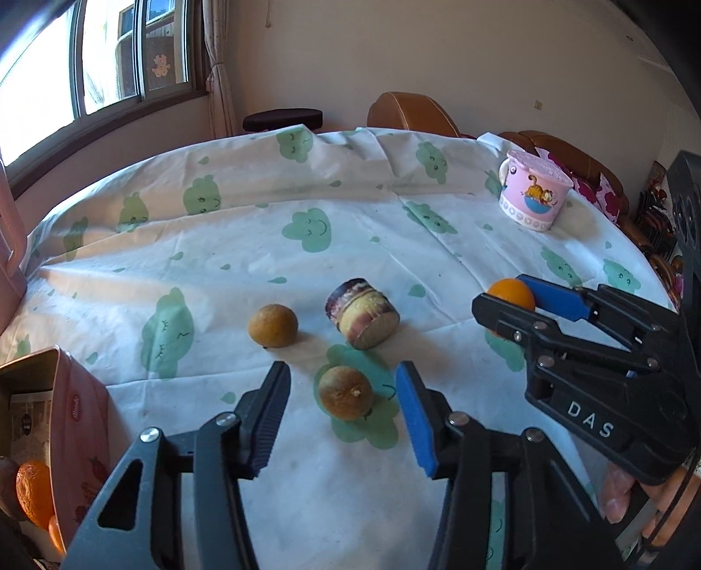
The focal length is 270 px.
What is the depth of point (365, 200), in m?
0.275
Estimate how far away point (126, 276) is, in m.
0.178
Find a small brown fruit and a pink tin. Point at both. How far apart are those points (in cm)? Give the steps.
Small brown fruit: pixel (346, 394), depth ~ 11.4 cm
Pink tin: pixel (536, 187), depth ~ 23.8 cm
Offset in the image plane ~ 29.2 cm
Depth offset = 23.8 - 11.4 = 12.4 cm
Distance = sqrt(offset in the image plane**2 + depth offset**2) = sqrt(29.2**2 + 12.4**2) = 31.7 cm
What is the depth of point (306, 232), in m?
0.231
